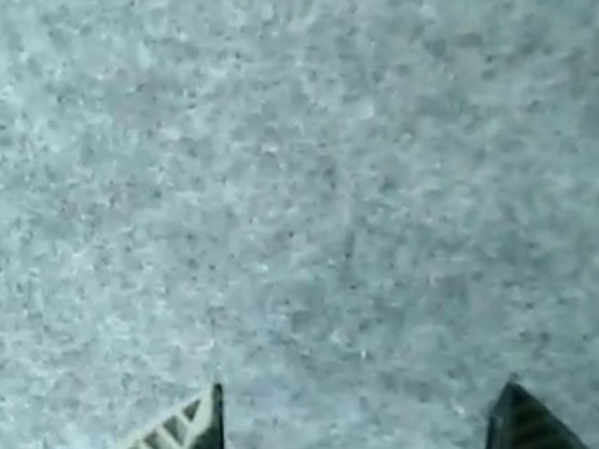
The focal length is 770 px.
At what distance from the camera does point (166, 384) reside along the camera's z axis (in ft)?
0.439

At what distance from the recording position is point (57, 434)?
0.140 meters

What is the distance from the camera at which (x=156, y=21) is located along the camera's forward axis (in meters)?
0.126

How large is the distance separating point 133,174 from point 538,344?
71 mm

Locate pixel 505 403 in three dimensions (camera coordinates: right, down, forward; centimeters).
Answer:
(3.2, 2.8, 11.7)

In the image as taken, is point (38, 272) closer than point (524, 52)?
No

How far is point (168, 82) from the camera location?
0.127 meters

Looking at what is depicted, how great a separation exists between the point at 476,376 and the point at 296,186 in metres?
0.042

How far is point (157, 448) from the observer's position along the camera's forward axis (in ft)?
0.348

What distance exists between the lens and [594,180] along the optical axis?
11.6cm

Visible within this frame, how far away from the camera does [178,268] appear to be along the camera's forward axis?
13.1 centimetres

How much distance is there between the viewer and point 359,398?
12.7 centimetres

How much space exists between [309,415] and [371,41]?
0.061 m

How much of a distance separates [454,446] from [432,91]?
57mm

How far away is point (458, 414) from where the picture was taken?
0.407ft

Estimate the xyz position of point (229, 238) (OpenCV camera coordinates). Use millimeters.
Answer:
(-12, 2, 128)

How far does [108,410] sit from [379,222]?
0.060m

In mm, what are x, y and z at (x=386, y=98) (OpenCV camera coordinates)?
(13, -19, 120)
